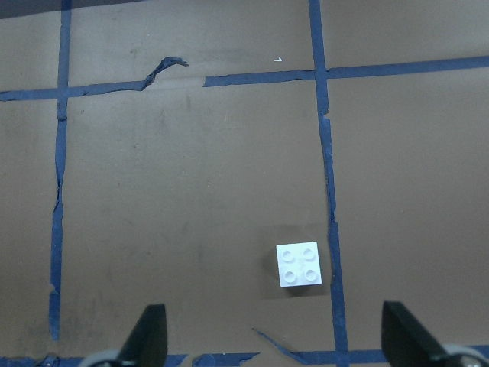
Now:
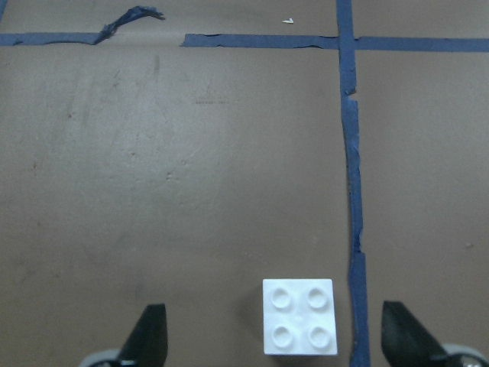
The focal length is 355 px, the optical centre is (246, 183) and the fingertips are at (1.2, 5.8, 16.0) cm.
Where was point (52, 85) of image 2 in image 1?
[118, 124]
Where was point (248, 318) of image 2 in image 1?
[269, 267]
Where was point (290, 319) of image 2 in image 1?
[294, 267]
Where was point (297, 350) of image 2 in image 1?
[299, 283]
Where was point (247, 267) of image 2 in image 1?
[265, 237]
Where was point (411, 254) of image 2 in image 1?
[366, 221]
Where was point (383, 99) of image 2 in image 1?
[347, 116]
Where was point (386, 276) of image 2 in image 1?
[351, 236]
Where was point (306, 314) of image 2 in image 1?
[302, 263]
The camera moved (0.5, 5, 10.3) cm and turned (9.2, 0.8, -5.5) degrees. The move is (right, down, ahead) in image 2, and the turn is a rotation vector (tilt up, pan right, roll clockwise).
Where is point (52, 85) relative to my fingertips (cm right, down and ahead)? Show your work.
Match in image 1: (118, 124)
Lens distortion: small
With the camera's turn undone = (118, 124) rotated by (-9.2, -0.8, 5.5) degrees = (118, 169)
Disparity in y = 169 - 85 = 84 px
Pixels from centre = 169 - 183 = -14 px
Depth = (focal length * move down - pixels from centre * move ahead) / disparity = (355 * 5 - (-14) * 10.3) / 84 = (1775 - (-144.2)) / 84 = 1919.2 / 84 = 22.8 cm
Right of the camera = (x - centre x) * depth / focal length = (52 - 246) * 22.8 / 355 = -12.5 cm
Down from the camera = (y - centre y) * depth / focal length = (85 - 183) * 22.8 / 355 = -6.3 cm
From the fingertips = (right, down, depth) - fingertips = (-12.5, -6.3, 22.8) - (1.2, 5.8, 16.0) = (-13.7, -12.1, 6.8) cm
Would closing now pinch that exact spot? no
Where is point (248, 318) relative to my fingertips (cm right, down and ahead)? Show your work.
Match in image 1: (269, 267)
Lens distortion: small
With the camera's turn undone = (269, 267) rotated by (-9.2, -0.8, 5.5) degrees = (254, 332)
Disparity in y = 332 - 318 = 14 px
Pixels from centre = 332 - 183 = 149 px
Depth = (focal length * move down - pixels from centre * move ahead) / disparity = (355 * 5 - 149 * 10.3) / 14 = (1775 - 1534.7) / 14 = 240.3 / 14 = 17.2 cm
Right of the camera = (x - centre x) * depth / focal length = (248 - 246) * 17.2 / 355 = 0.1 cm
Down from the camera = (y - centre y) * depth / focal length = (318 - 183) * 17.2 / 355 = 6.5 cm
From the fingertips = (right, down, depth) - fingertips = (0.1, 6.5, 17.2) - (1.2, 5.8, 16.0) = (-1.1, 0.7, 1.2) cm
Would closing now pinch that exact spot? no
